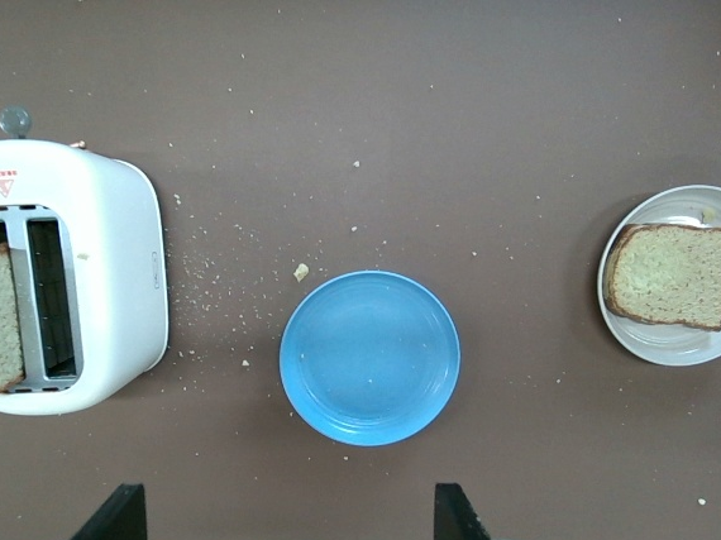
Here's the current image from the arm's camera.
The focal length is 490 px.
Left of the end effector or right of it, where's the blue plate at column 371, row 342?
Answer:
Right.
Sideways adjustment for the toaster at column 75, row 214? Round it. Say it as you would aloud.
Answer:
Seven inches left.
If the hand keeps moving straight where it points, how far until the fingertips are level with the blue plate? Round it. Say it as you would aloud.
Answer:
Fifteen inches.
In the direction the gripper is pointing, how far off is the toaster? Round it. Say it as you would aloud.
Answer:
Nine inches.
